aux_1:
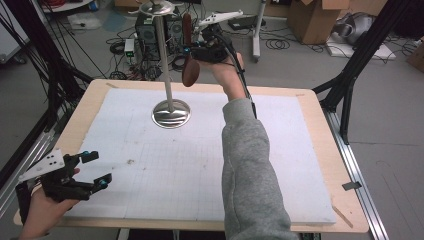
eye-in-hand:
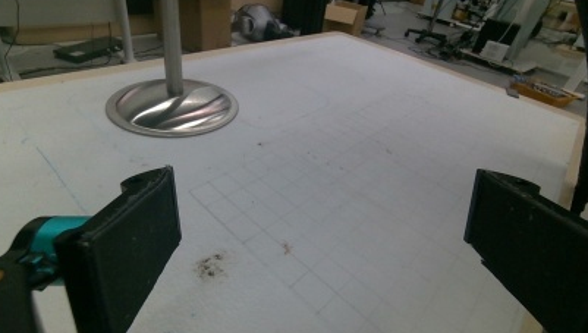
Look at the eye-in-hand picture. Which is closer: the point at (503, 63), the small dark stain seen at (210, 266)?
the small dark stain seen at (210, 266)
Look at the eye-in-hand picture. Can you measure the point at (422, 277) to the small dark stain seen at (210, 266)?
0.15 m
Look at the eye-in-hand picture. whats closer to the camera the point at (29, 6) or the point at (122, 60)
the point at (29, 6)
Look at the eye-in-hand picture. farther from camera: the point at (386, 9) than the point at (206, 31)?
yes
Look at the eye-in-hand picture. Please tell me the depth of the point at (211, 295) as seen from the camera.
0.20 m
